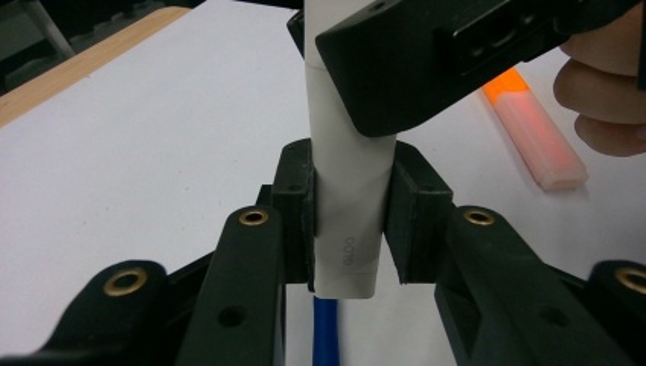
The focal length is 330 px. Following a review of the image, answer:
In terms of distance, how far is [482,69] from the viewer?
0.066m

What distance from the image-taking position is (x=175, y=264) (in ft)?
0.606

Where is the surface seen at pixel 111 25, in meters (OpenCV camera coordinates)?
(-1.247, -0.936, 1.939)

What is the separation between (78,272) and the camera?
186 millimetres

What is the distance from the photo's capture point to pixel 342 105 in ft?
0.269

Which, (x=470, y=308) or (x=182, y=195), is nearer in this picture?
(x=470, y=308)

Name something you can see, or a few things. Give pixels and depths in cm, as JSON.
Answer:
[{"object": "orange-and-white block", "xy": [534, 130], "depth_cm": 21.3}]

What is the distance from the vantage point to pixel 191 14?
407 millimetres

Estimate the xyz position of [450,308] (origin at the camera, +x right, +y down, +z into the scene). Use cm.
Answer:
(2.8, 2.8, 7.4)

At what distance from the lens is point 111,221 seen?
208 millimetres

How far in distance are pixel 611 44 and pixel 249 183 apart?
0.613 feet

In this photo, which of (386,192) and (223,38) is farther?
(223,38)

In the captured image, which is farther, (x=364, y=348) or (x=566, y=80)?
(x=364, y=348)

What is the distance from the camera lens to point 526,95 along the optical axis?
234 millimetres

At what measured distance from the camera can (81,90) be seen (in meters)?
0.312

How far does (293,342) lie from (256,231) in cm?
10.4

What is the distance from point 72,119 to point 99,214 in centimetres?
12.5

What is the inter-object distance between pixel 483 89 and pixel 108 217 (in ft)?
0.942
